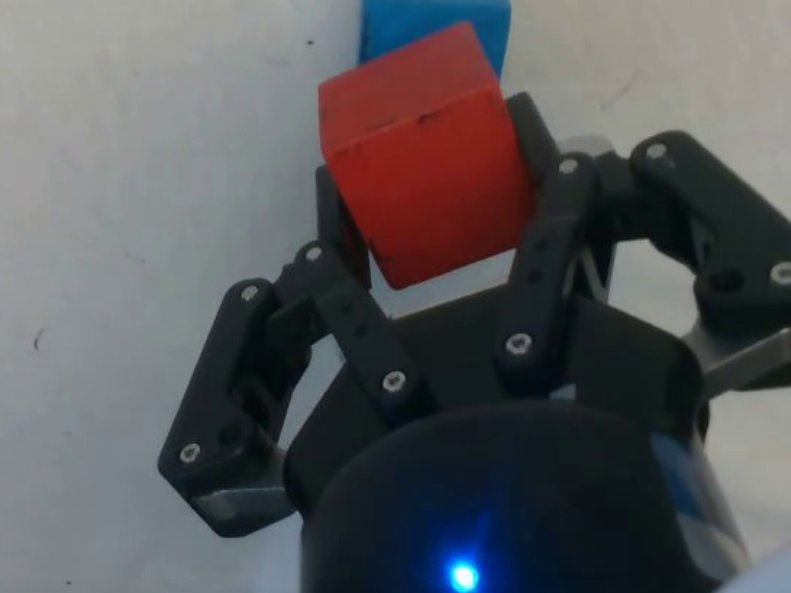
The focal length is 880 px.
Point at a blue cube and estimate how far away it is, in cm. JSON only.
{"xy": [432, 3], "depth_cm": 28.5}
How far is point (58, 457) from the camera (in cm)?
50.7
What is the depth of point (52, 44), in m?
0.354
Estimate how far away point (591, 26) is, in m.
0.339
